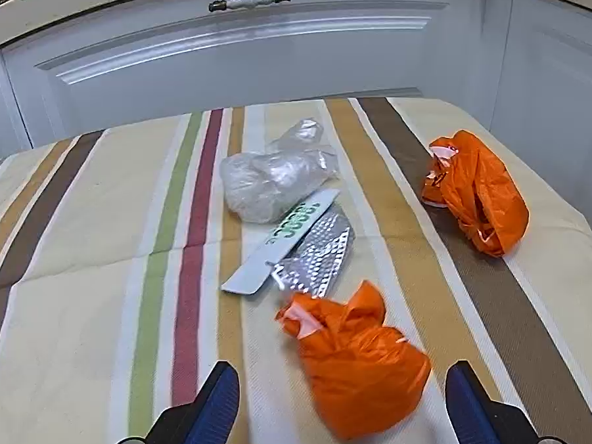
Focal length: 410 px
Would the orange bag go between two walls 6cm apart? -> yes
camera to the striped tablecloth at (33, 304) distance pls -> 18.3cm
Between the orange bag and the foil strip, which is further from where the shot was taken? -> the foil strip
